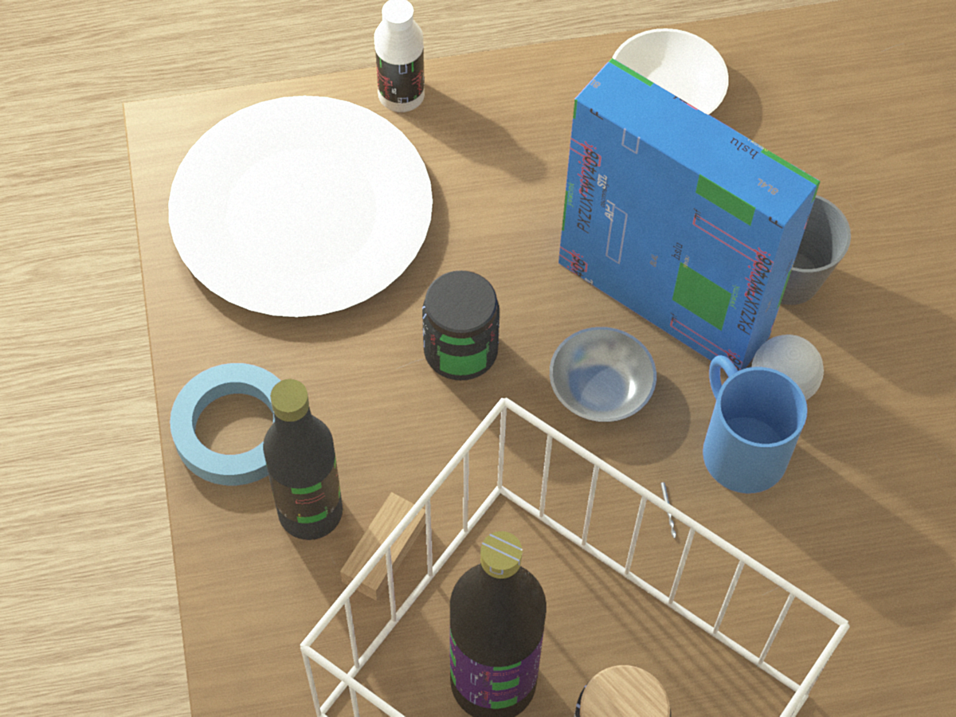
Measured from the camera, the closer of the bottle at <301, 465> and the surface at <17, 1> is the bottle at <301, 465>.
Measured from the camera, the closer of the surface at <134, 445> and the surface at <237, 382> is the surface at <237, 382>.
Measured from the camera, the closer of the surface at <483, 671> and the mug at <756, 419> is the surface at <483, 671>.
Measured from the camera, the closer of the surface at <50, 88> and the surface at <520, 462> is the surface at <520, 462>.
